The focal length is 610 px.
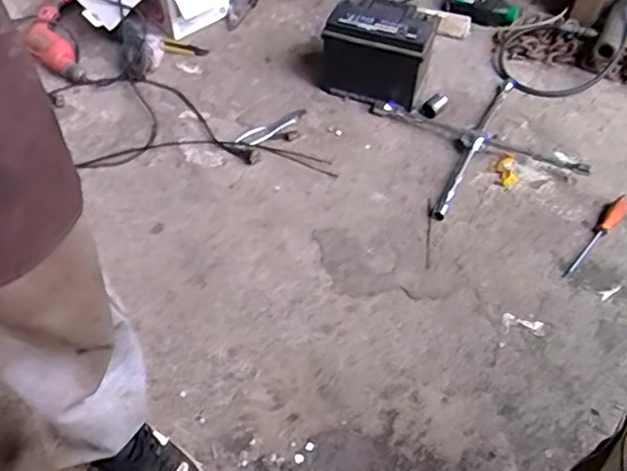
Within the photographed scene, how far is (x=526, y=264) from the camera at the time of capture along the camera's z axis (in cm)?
122.9

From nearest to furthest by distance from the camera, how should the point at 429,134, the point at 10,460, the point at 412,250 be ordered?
the point at 10,460 < the point at 412,250 < the point at 429,134

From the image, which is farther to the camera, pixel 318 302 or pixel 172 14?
pixel 172 14

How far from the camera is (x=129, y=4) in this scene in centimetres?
165.3

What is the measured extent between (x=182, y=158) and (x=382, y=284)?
57.2 centimetres

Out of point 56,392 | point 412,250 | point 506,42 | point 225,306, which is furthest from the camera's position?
point 506,42

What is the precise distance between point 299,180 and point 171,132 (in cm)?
36.7

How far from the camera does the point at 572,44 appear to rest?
5.355ft

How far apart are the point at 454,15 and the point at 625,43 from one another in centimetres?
46.8

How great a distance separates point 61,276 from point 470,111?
4.205 feet

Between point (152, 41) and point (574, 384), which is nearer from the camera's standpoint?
point (574, 384)

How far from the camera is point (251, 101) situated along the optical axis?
1.628m

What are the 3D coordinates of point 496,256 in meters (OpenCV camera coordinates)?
(0.372, 0.042, 1.250)

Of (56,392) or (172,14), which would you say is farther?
(172,14)

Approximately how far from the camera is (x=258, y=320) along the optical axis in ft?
3.797

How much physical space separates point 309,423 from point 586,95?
112.2 centimetres

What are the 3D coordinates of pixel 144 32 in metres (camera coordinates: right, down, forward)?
(-0.454, -0.545, 1.651)

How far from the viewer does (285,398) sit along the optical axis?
1.053 metres

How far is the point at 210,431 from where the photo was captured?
1.020m

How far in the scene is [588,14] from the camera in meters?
1.674

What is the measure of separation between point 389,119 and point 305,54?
1.086ft

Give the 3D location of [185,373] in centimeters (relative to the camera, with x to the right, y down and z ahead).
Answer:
(-22.5, 24.2, 108.1)

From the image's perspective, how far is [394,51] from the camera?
4.744ft
